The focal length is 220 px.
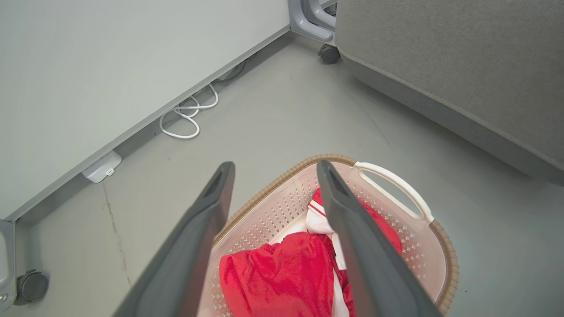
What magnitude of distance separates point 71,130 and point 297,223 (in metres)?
0.53

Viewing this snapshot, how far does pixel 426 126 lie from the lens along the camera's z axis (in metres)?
0.50

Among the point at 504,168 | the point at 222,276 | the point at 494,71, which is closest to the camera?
the point at 222,276

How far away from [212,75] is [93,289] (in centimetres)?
57.1

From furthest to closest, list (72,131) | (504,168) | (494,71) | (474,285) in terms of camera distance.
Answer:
(72,131) → (504,168) → (474,285) → (494,71)

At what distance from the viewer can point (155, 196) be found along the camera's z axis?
0.52 m

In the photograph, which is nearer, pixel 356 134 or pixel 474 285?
pixel 474 285

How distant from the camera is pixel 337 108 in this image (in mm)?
574

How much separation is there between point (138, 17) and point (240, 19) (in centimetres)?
24.9

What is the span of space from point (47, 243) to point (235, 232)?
0.55m

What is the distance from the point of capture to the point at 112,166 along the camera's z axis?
1.883 ft

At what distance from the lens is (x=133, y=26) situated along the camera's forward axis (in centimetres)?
42.6

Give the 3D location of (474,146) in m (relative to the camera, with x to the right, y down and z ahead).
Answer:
(0.413, -0.010, 0.449)

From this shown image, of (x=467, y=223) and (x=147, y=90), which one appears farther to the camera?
(x=147, y=90)

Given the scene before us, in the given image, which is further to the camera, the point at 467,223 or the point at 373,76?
the point at 373,76

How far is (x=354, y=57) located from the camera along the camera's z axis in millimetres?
486

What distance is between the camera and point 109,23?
1.303ft

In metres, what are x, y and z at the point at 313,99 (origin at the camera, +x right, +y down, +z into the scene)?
(0.090, -0.147, 0.605)

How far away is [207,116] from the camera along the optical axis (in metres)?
0.63

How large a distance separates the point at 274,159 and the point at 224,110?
0.24 m

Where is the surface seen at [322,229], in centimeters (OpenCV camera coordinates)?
(6.3, 12.1, 33.4)

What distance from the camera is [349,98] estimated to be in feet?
1.92

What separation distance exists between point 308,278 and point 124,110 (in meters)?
0.54
